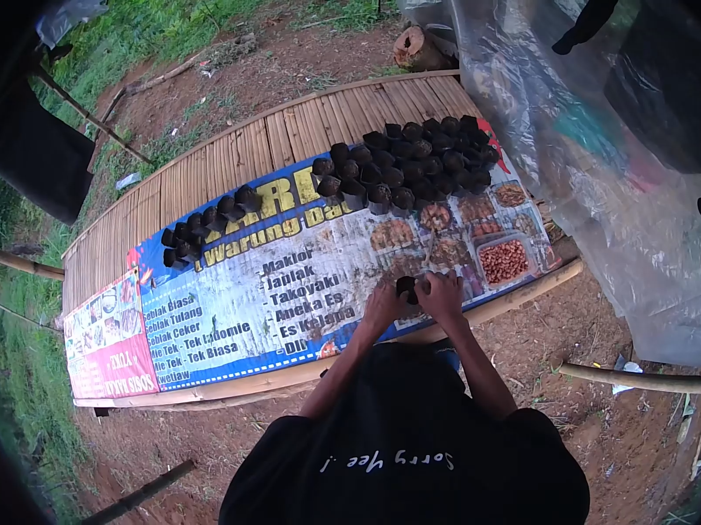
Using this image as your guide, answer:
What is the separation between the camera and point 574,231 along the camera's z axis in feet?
2.736

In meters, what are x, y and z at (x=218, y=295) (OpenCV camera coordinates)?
(-0.393, 0.095, 0.729)

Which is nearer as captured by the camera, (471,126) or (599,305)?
(471,126)

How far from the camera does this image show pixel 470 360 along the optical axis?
44.3cm

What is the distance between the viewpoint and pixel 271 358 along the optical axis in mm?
675

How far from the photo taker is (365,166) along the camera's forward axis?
676 mm

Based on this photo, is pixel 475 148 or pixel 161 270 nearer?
pixel 475 148

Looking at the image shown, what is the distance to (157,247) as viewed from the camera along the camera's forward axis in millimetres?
784

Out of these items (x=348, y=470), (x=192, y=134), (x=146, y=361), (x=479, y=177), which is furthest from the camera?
(x=192, y=134)

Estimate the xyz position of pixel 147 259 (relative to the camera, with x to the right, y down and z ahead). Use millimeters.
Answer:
(-757, -14, 789)

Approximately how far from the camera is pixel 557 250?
64.7 centimetres

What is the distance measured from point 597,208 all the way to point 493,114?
553 millimetres

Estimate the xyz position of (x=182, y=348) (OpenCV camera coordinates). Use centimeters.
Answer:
(-54.6, 27.1, 71.1)

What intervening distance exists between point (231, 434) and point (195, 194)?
1.497m

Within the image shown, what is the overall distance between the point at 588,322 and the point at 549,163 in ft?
3.935

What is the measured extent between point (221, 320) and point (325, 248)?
0.374 m

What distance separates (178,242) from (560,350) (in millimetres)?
1994

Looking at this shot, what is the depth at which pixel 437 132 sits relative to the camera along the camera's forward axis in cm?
68.0

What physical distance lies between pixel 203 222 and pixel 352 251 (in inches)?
18.03

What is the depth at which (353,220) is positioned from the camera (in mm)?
719

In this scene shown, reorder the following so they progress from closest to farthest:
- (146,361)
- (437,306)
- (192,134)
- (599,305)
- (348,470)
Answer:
(348,470) → (437,306) → (146,361) → (599,305) → (192,134)

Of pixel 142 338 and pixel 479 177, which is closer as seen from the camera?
pixel 479 177

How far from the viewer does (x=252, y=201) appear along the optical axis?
0.732 m
